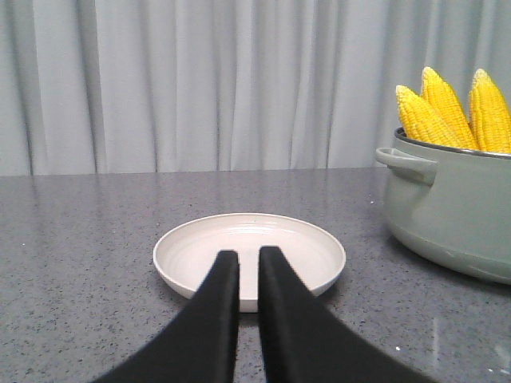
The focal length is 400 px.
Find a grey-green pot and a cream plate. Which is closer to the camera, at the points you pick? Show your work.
Grey-green pot: pixel (448, 207), depth ≈ 39.2 cm
Cream plate: pixel (185, 253), depth ≈ 44.0 cm
Comparison: 39.2 < 44.0
Closer: grey-green pot
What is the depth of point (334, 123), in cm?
86.4
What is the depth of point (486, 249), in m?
0.37
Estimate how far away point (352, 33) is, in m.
0.81
